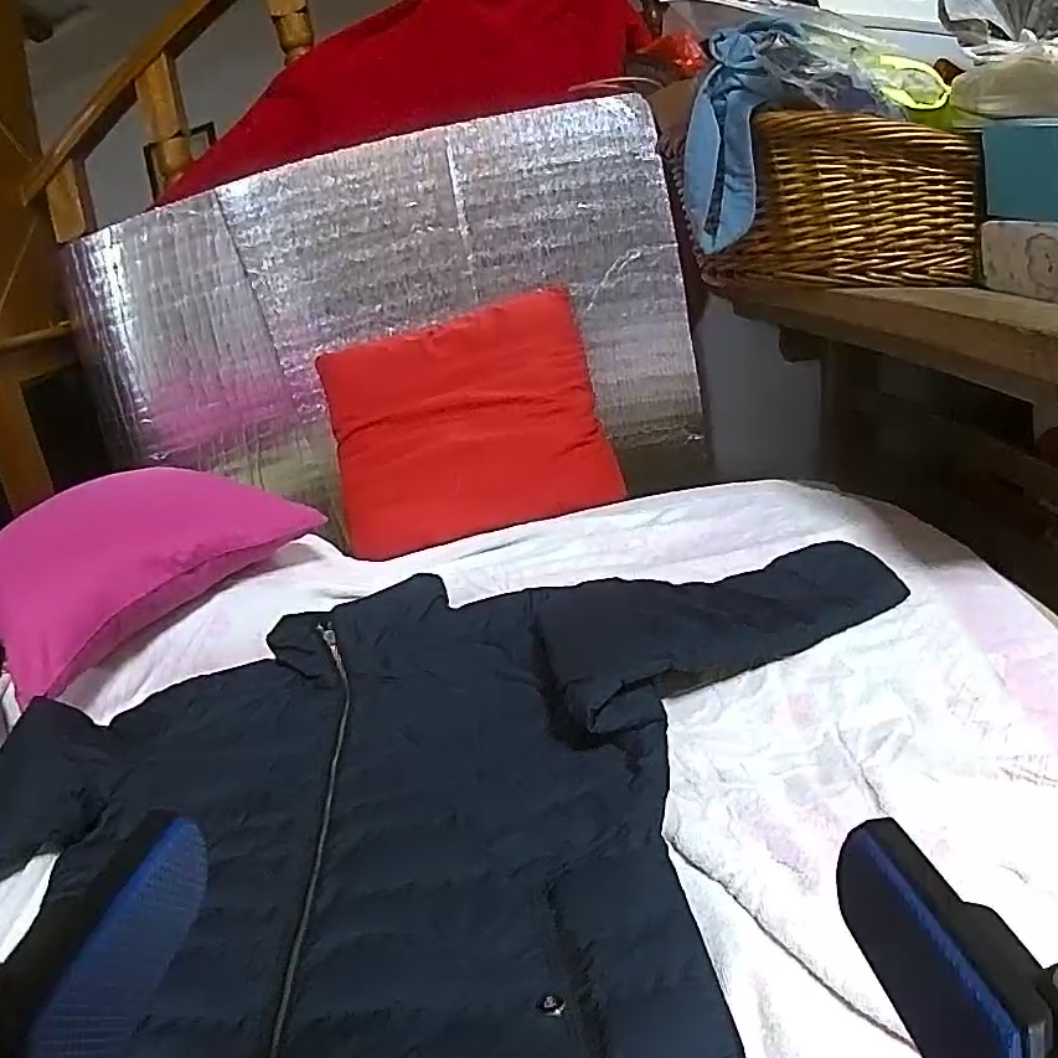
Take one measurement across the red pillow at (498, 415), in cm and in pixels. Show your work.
Actual size ≈ 38.0 cm
Edges: (339, 455), (592, 392)
Size in the image = √((592 − 339)² + (455 − 392)²) = 261 px
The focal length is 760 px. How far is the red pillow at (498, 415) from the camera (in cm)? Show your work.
Distance = focal length × actual size / size in the image = 760 × 38.0 / 261 = 110.7 cm
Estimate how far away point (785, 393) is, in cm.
121.5
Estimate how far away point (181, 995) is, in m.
0.36
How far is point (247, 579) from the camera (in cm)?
84.2
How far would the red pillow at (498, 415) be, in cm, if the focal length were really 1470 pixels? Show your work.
Distance = focal length × actual size / size in the image = 1470 × 38.0 / 261 = 214.0 cm
